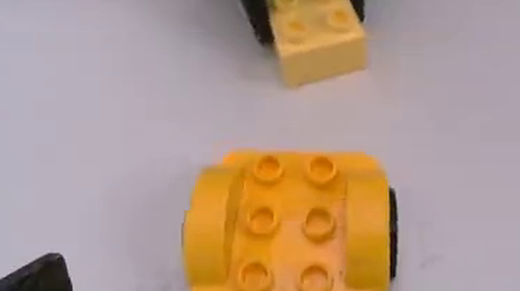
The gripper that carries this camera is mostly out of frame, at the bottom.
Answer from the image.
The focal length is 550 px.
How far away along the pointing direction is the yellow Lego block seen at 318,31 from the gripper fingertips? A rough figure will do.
roughly 12 centimetres

